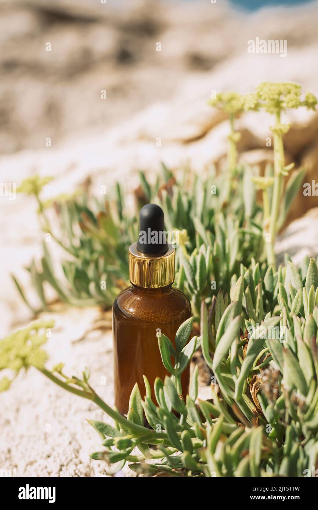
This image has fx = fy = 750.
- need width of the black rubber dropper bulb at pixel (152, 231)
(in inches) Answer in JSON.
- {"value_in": 0.4}
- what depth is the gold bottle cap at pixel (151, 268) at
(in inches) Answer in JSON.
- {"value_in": 12.4}
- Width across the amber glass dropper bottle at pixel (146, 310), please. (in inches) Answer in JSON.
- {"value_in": 1.3}
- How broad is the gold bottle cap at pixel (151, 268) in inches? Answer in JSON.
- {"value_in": 0.8}
